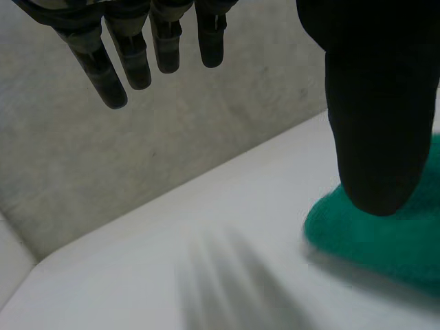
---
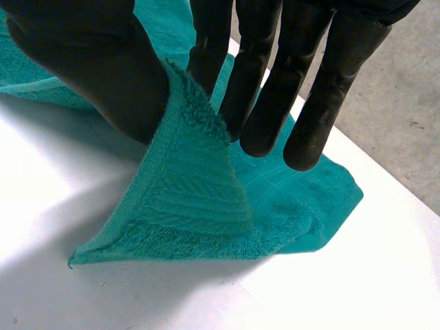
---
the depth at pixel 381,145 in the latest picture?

The camera is 594 millimetres from pixel 381,145 in the latest picture.

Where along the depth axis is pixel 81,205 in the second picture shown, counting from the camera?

Pixel 81,205 in the second picture shown sits about 157 millimetres away.

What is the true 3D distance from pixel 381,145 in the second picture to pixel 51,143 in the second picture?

Looks like 632 millimetres.

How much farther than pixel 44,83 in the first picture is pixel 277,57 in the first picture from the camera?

Around 108 millimetres, I think.

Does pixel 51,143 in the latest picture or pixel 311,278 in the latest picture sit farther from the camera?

That's pixel 311,278 in the latest picture.

